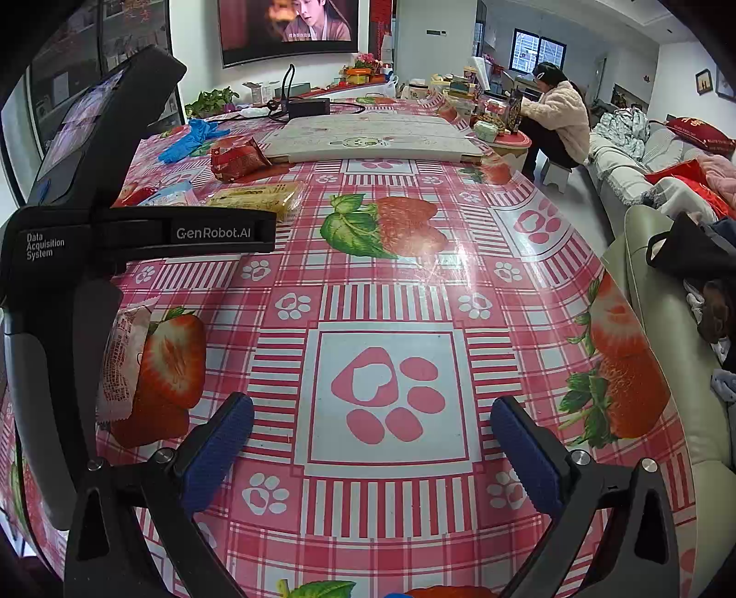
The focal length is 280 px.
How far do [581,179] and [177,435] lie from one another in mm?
2644

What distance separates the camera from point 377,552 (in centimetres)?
7.5

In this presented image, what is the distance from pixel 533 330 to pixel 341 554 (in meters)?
0.136

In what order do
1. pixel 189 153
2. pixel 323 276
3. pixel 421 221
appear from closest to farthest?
pixel 323 276 < pixel 421 221 < pixel 189 153

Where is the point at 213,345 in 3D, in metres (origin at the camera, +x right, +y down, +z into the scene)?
(-0.081, 0.016, 0.128)

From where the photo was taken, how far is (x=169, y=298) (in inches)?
5.78

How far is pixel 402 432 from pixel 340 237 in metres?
0.126

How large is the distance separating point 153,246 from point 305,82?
3.030m

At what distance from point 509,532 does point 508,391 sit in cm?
6.3

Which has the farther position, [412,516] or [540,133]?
[540,133]

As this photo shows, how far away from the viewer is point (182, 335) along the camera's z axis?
13.1 centimetres

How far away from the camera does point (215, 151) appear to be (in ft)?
0.748

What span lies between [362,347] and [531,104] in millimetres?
1773

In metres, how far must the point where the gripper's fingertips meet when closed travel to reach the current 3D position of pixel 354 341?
0.026

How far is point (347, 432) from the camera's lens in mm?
105

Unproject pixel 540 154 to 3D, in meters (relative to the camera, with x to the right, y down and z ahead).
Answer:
(1.203, -1.140, 1.517)

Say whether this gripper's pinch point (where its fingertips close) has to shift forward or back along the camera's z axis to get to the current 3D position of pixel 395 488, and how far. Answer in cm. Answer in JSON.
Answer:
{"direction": "back", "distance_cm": 3.8}

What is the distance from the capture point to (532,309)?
14.0cm

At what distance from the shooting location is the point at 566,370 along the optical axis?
115 millimetres

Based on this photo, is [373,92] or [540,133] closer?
[540,133]

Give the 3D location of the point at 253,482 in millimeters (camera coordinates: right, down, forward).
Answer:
(-46, 66, 90)

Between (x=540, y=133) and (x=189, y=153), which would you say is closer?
(x=189, y=153)

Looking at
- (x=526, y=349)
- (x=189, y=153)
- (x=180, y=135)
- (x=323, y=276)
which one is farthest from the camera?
(x=180, y=135)

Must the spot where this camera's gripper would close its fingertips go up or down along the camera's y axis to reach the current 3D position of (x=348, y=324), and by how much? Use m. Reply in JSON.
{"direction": "up", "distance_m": 0.032}

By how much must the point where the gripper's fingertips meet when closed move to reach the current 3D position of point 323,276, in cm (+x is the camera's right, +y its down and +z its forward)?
(-2.8, -5.8, 2.8)

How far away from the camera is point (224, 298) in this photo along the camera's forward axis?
0.481 feet

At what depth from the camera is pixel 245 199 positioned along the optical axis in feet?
0.609
